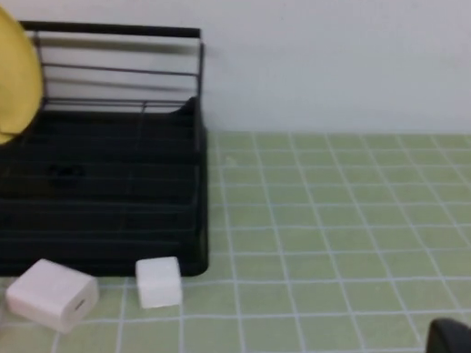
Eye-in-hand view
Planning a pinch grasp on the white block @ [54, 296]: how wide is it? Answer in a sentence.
I'd estimate 6.4cm.
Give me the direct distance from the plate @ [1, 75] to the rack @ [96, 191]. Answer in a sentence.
I get 17.5cm.
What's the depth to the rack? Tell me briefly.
About 57.7cm.
